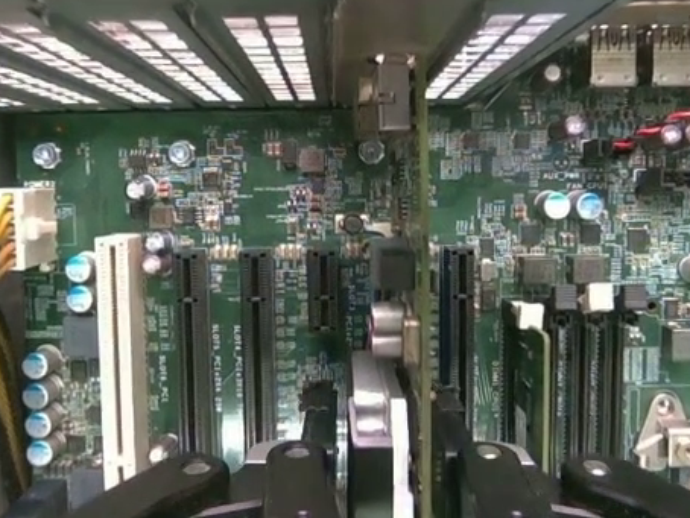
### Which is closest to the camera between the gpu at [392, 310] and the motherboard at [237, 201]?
the gpu

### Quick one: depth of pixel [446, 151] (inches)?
7.3 inches

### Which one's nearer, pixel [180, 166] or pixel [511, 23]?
pixel [511, 23]

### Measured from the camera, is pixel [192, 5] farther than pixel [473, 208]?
nope

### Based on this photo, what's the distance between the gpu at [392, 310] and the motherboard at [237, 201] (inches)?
3.0 inches

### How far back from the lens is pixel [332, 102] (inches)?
6.8 inches

